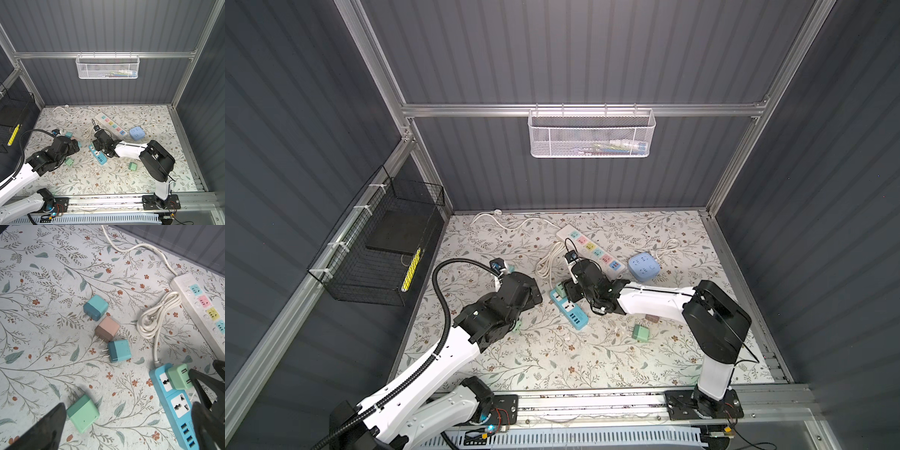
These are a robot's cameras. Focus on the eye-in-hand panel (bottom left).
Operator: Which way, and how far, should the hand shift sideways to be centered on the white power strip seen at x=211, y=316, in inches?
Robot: Right 9.5 inches.
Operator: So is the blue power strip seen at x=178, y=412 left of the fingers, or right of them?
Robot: Right.
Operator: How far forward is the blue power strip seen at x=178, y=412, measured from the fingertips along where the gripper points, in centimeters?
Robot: 10.2 centimeters.
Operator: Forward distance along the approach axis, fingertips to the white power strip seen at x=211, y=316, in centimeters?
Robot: 28.5 centimeters.
